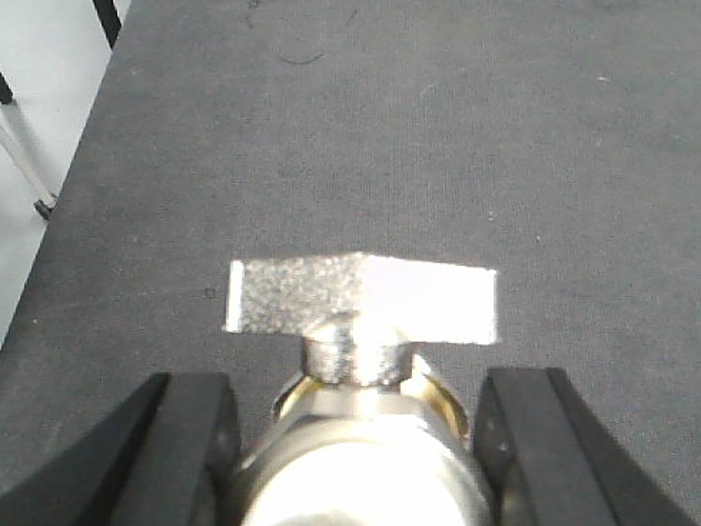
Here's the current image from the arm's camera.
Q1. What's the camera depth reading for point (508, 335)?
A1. 41.6 centimetres

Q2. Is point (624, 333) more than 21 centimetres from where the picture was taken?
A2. yes

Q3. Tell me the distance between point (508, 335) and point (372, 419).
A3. 33.6 centimetres

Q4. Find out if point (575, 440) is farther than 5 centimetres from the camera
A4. yes

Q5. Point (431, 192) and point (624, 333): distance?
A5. 15.0 centimetres

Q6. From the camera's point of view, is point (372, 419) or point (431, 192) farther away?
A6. point (431, 192)

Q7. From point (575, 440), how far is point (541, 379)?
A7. 1.5 centimetres

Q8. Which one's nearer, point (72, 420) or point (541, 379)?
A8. point (541, 379)

